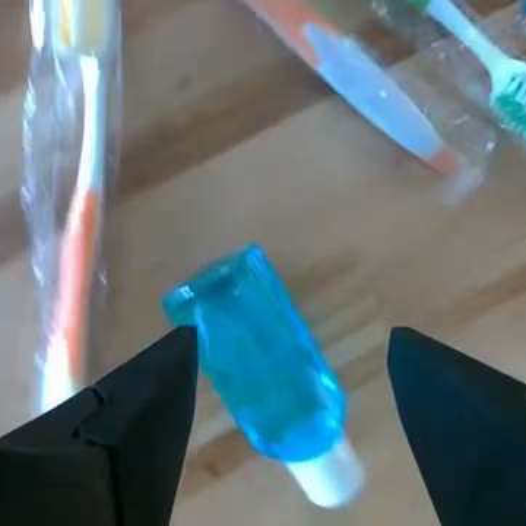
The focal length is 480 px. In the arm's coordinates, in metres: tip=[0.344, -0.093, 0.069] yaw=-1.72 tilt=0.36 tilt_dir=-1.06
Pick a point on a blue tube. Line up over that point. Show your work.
Blue tube: at (266, 374)
Spot straight below the gripper: (242, 310)
Error right in the picture ≈ 0.007 m
Error up in the picture ≈ -0.021 m
Picture right, in the arm's axes = (cos(yaw), sin(yaw)) = (cos(-1.72), sin(-1.72)) = (-0.149, -0.989)
Picture up, in the arm's axes = (-sin(yaw), cos(yaw)) = (0.989, -0.149)
Move = error right × picture right + error up × picture up = 0.007 × (-0.149, -0.989) + (-0.021) × (0.989, -0.149) = (-0.022, -0.004) m
New position = tip + move = (0.344, -0.093) + (-0.022, -0.004) = (0.322, -0.097) m
Distance to move = √((-0.022)² + (-0.004)²) = 0.022 m
Already lined up (within 0.02 m)? 0.022 ≥ 0.02, so no
